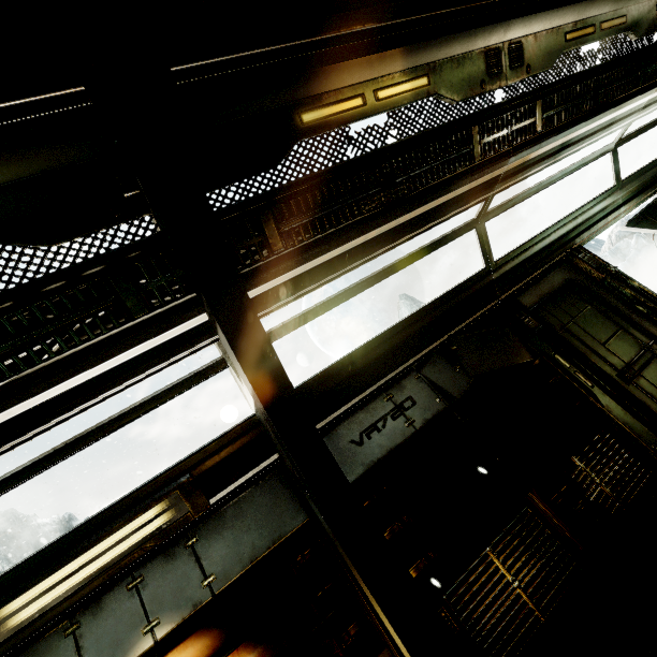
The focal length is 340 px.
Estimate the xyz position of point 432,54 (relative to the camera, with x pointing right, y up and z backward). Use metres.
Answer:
(0.92, 2.43, -3.04)

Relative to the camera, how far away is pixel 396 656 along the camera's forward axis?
2932 millimetres

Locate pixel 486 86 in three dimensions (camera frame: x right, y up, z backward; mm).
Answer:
(1605, 2456, -3478)

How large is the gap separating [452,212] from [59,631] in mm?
5534

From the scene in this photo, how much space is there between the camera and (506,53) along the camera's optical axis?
11.5 feet

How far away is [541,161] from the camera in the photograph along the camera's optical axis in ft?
14.9

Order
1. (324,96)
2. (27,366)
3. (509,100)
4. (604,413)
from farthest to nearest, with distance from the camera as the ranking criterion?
(604,413), (509,100), (324,96), (27,366)

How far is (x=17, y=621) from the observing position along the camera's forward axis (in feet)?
9.06

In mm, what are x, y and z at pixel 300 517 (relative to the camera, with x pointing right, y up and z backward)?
(-288, -1905, -3454)

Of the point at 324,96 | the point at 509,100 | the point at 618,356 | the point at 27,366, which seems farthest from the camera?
the point at 618,356

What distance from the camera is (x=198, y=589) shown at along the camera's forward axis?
10.2 feet

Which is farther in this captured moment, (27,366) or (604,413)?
(604,413)

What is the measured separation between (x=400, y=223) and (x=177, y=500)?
349cm

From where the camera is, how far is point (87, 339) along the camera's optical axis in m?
2.29

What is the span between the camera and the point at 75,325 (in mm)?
2256

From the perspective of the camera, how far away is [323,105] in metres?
2.70

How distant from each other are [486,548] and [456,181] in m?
3.72

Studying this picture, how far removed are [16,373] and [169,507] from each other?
1855mm

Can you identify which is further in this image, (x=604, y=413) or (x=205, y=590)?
(x=604, y=413)

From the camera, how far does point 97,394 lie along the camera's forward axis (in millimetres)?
2614

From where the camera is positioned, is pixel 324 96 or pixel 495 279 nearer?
pixel 324 96

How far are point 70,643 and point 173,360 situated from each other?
8.27ft

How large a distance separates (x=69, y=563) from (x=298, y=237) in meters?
3.40
